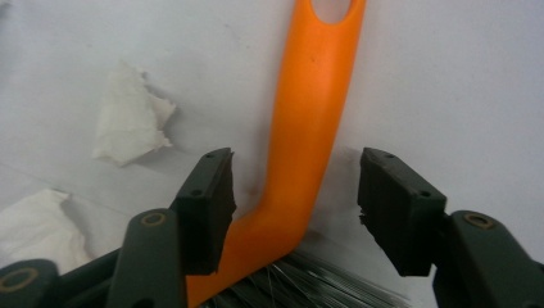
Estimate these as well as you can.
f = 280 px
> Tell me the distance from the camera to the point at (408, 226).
Roughly 68 mm from the viewpoint.
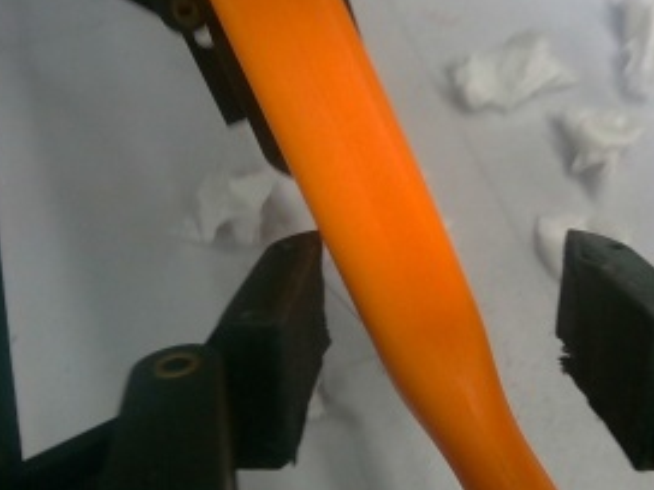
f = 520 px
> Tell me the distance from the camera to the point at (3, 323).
Roughly 219 mm from the viewpoint.
